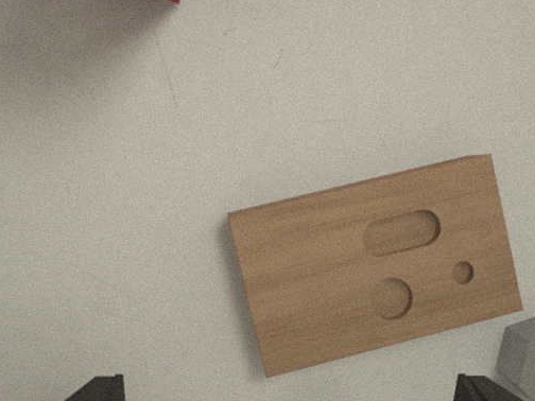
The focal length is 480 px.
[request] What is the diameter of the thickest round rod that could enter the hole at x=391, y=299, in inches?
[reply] 0.6 inches
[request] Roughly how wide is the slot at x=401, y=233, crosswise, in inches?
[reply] 0.5 inches
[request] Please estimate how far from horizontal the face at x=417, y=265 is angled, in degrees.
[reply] 0°
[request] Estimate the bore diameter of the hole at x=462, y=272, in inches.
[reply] 0.4 inches
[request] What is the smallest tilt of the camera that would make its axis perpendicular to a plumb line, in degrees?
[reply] 84°
